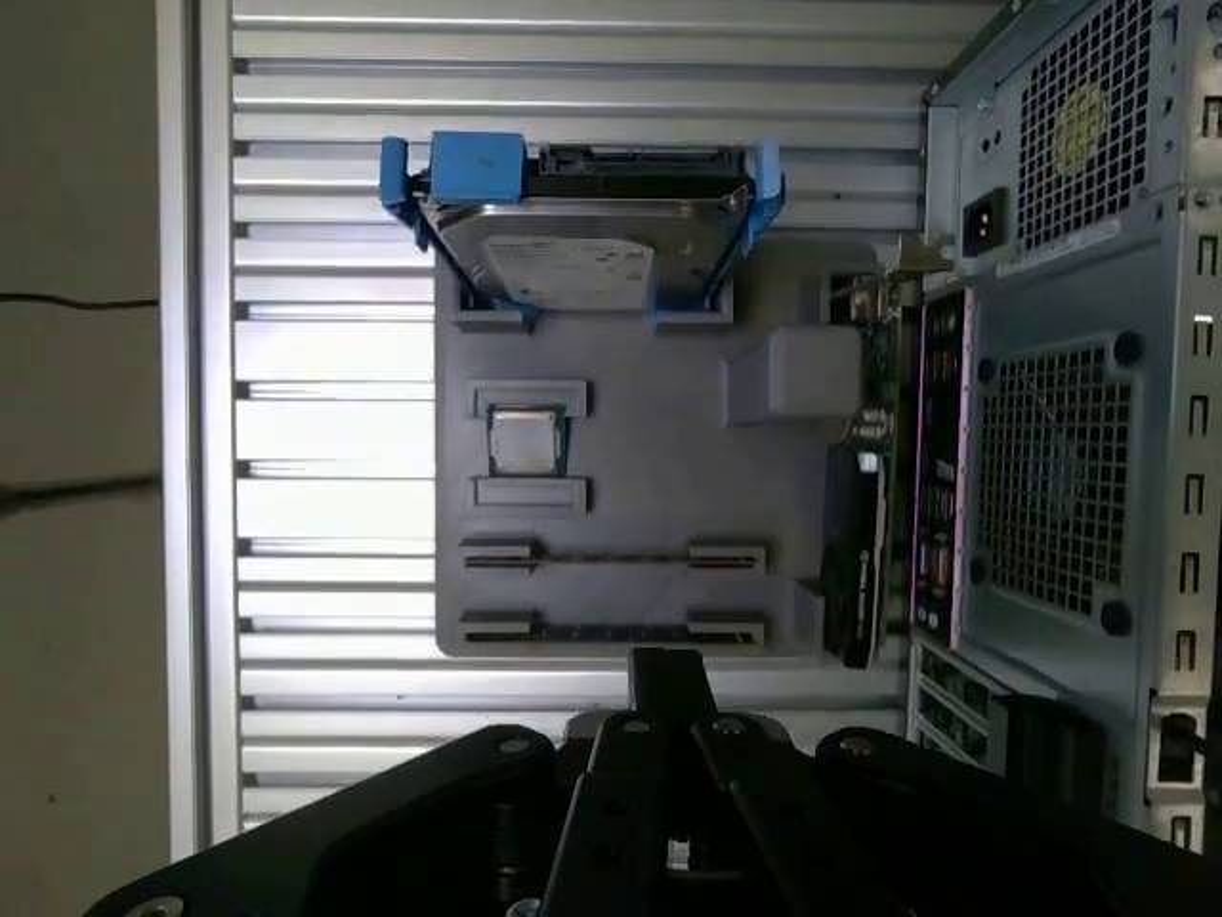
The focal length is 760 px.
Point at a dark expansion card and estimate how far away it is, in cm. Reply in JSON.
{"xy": [862, 554], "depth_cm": 30.2}
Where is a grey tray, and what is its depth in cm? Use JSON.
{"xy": [640, 469], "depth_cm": 37.0}
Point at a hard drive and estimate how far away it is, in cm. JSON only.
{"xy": [585, 241], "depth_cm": 25.0}
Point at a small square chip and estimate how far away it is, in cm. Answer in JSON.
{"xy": [527, 444], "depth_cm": 36.1}
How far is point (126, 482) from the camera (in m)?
1.192
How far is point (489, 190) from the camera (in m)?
0.214
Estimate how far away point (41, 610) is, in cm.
120.1
